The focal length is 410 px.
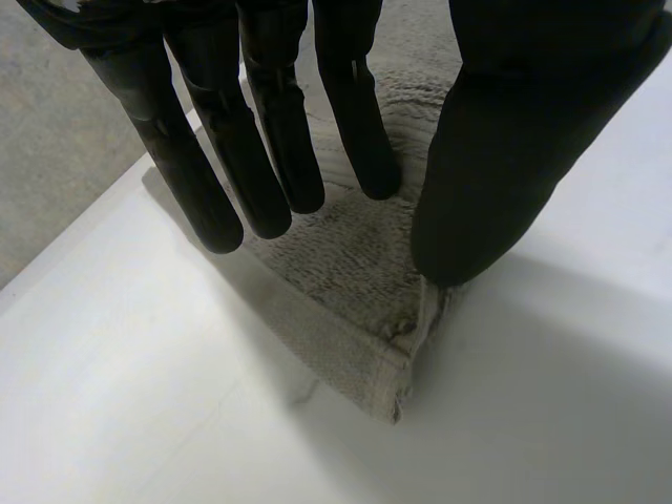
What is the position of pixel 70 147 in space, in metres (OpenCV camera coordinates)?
(-0.359, -0.146, 0.551)

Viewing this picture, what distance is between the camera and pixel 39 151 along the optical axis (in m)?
0.53

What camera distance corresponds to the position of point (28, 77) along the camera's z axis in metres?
0.51

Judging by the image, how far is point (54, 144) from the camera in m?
0.54

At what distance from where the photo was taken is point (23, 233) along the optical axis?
0.55 meters

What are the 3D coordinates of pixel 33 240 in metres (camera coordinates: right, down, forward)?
(-0.414, -0.020, 0.556)

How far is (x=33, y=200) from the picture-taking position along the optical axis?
21.42 inches

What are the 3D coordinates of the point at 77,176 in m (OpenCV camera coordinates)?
(-0.358, -0.108, 0.564)

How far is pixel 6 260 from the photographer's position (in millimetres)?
547

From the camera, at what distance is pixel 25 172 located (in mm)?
532

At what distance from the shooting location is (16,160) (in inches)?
20.60

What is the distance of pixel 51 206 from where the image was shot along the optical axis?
55.7 cm
